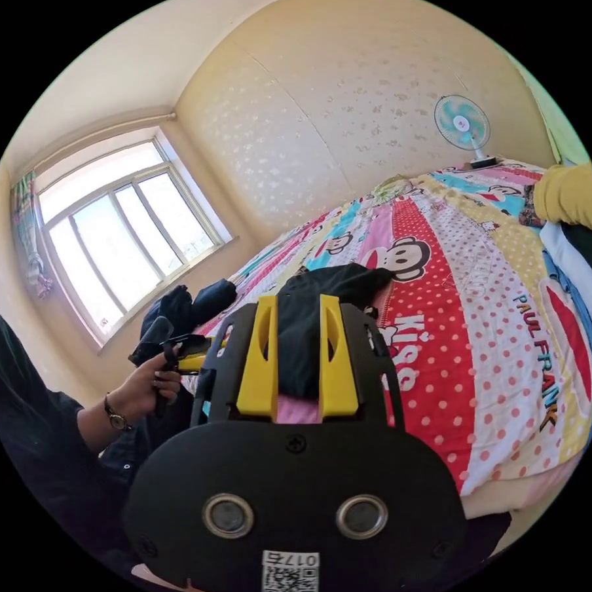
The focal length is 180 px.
Query: If you measured straight from the spot at <226, 214> to the spot at <447, 236> with a ruler, what would you get (m)? Tell me briefly.
Result: Roughly 2.006 m.
Query: How far is it from the spot at <355, 257> over to the spot at <252, 209> (m)? Tell me briefly.
Result: 1.703 m or so.
Query: depth of the spot at <226, 214>
Report lengths in m. Tell me briefly.
Result: 1.812 m or so.
Query: How far from the camera would you say the spot at <281, 171> is (m)? Tell me briefly.
Result: Roughly 1.414 m from the viewpoint.
Query: Estimate depth: the spot at <403, 227>. Report lengths in m. Tell me briefly.
Result: Close to 0.437 m.
Query: How far off is the spot at <252, 209> from whoever took this picture (m)? Tell me briefly.
Result: Close to 1.822 m.
Query: What is the depth value of the spot at <355, 257> (m)? Tell me briefly.
Result: 0.466 m, roughly.
